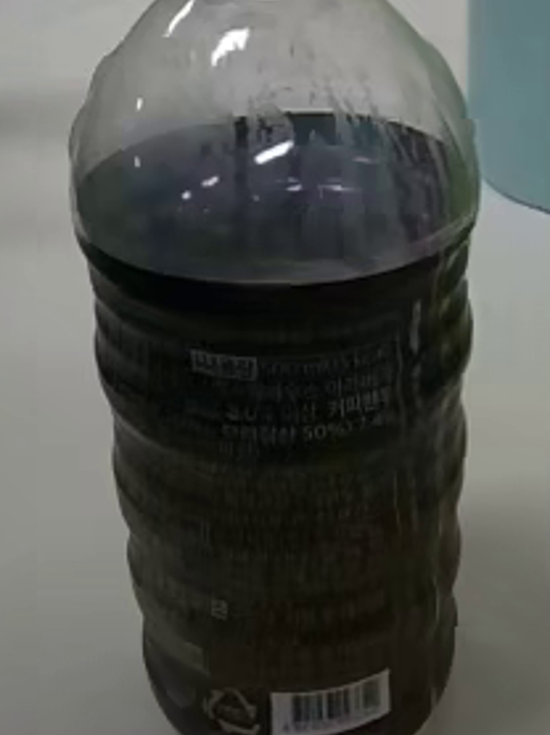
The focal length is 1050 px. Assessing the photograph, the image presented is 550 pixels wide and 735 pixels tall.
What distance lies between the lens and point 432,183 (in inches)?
6.16

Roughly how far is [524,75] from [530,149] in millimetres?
31

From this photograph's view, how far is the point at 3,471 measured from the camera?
304 mm

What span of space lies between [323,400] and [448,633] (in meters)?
0.082

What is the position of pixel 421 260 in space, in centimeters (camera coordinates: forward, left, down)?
(15.6, -2.2, -1.6)

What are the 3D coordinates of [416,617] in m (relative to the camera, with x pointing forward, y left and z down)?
(0.200, -0.027, 0.047)

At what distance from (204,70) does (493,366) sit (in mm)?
212

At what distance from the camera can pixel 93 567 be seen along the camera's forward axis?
0.271 metres

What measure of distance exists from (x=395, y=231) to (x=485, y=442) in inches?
6.49

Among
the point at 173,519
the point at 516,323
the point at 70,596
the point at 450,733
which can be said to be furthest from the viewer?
the point at 516,323

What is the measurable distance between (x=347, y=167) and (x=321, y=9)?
0.024 m

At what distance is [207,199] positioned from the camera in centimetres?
14.8

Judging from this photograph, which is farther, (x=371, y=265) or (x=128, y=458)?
(x=128, y=458)

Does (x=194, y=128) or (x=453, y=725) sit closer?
(x=194, y=128)

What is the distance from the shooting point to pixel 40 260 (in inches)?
16.11

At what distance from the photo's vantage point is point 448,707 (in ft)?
0.759

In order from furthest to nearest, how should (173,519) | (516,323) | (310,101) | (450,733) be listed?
(516,323) → (450,733) → (173,519) → (310,101)

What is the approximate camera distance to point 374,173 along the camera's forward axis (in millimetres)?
151

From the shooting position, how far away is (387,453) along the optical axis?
172 millimetres

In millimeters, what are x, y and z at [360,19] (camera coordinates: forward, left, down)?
(153, -13, -53)

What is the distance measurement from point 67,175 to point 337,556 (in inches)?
13.25

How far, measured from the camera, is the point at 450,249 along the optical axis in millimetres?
162
